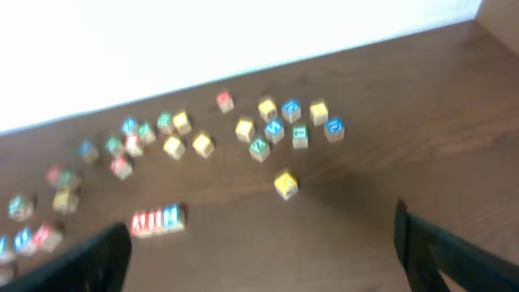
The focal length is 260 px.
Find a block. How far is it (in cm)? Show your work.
Pixel: (173, 146)
Endpoints: (167, 139), (182, 154)
Span in pixels = √((182 - 167)² + (154 - 139)²) = 21 px
Real span ≈ 4.5 cm
Distance = focal length × real span / span in pixels = 260 × 4.5 / 21 = 55.7 cm
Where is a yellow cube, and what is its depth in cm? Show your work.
Pixel: (181, 122)
Endpoints: (178, 114), (185, 133)
Span in pixels = √((185 - 178)² + (133 - 114)²) = 20 px
Real span ≈ 4.7 cm
Distance = focal length × real span / span in pixels = 260 × 4.7 / 20 = 61.1 cm
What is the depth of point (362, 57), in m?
0.656
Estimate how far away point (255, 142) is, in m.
0.530
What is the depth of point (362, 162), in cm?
49.3
